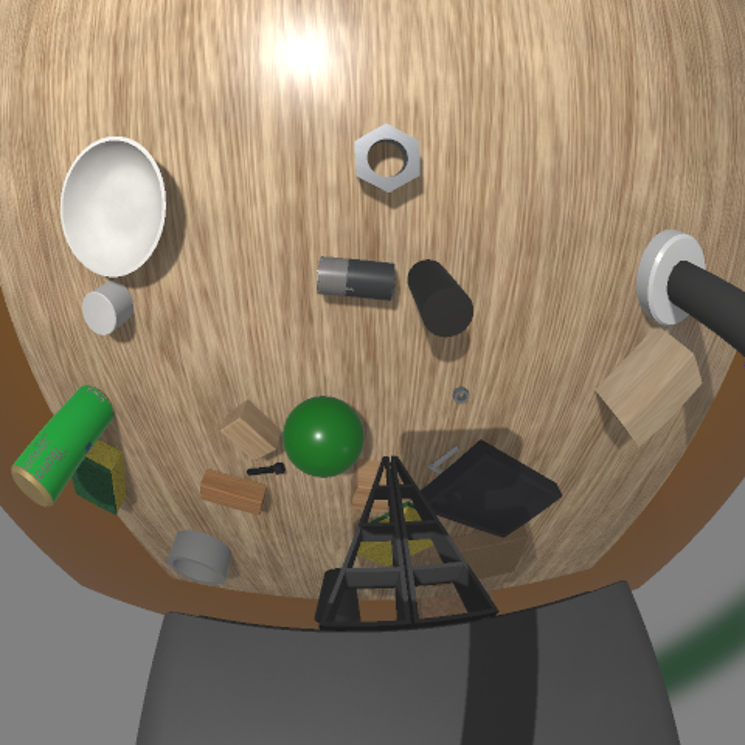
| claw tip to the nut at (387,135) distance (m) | 0.179 |
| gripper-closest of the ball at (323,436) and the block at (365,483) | ball |
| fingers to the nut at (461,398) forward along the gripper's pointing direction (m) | 0.128 |
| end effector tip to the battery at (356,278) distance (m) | 0.119 |
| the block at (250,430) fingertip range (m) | 0.168 |
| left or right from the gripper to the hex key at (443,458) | right |
